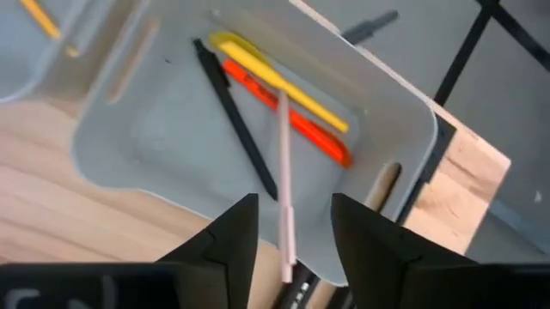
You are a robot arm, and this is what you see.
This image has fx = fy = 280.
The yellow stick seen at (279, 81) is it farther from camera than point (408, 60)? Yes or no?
No.

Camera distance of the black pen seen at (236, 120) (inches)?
8.9 in.

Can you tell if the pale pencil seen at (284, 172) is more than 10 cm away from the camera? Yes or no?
Yes.

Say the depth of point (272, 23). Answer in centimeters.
17.9 cm.

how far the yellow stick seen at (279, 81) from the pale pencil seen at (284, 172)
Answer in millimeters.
74 mm.

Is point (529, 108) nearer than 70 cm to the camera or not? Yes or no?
No.

